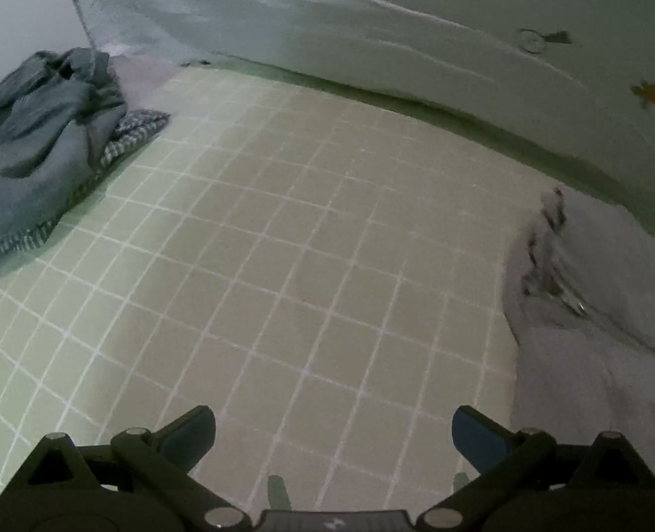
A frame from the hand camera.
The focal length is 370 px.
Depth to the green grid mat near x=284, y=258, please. approx. 28.3 centimetres
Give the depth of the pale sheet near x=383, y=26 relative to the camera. approx. 32.4 centimetres
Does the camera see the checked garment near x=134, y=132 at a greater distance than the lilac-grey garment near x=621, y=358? yes
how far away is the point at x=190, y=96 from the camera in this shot approx. 43.9 centimetres
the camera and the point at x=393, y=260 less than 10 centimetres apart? no
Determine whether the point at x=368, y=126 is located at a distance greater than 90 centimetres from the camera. no
